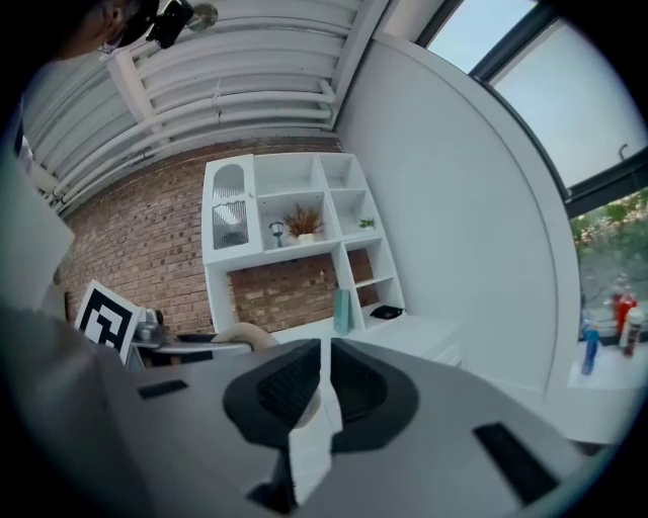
(1) Which sits further from the lens, the spot at [452, 355] or the spot at [432, 168]?
Solution: the spot at [432, 168]
(2) Find the depth of the spot at [400, 144]. Give it in millimetres.
Solution: 738 mm
(3) distance from the spot at [444, 222] to the spot at [400, 144]? Give it in millimetres.
Solution: 550 mm
